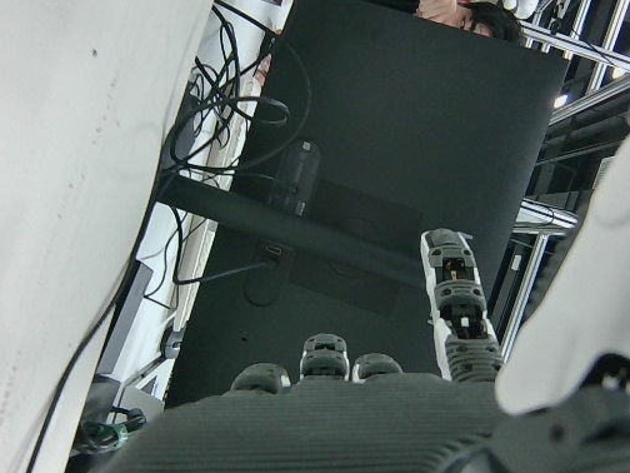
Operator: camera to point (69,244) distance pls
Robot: 0.388m
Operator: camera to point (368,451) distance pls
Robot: 0.080m
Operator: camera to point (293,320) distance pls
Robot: 0.653m
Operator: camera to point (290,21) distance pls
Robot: 0.664m
